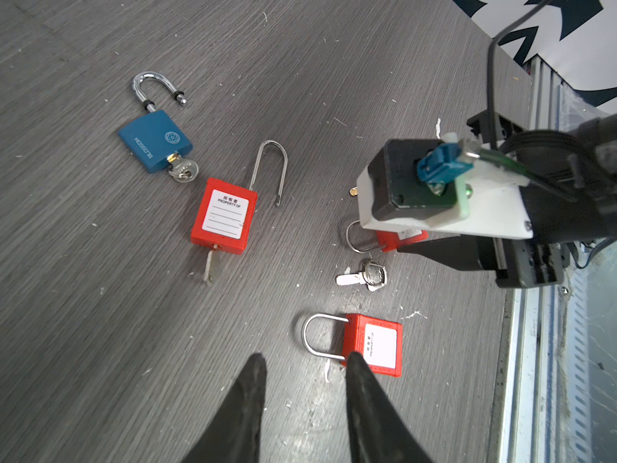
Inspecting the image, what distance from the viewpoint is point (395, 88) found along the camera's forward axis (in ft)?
1.085

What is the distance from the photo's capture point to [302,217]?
0.776 ft

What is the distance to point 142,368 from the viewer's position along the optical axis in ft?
0.550

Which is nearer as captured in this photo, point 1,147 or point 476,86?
point 1,147

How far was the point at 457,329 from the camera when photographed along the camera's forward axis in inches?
10.73

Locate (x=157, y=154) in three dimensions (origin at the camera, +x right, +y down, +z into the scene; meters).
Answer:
(-0.112, -0.053, 0.188)

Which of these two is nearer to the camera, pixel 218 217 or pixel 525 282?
pixel 525 282

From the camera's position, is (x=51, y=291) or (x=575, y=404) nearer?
(x=51, y=291)

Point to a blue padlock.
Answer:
(156, 139)

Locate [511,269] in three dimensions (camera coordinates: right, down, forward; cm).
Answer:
(11.5, 2.0, 15.0)

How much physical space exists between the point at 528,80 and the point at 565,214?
503 mm

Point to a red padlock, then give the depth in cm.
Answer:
(223, 215), 19.0 cm

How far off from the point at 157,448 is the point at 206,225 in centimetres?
13.2

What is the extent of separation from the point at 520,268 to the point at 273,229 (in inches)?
6.58

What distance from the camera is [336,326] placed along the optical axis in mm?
224

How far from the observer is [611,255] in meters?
0.416

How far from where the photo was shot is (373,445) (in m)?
0.062

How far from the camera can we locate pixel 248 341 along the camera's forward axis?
19.5 cm

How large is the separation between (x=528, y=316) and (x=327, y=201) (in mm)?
279
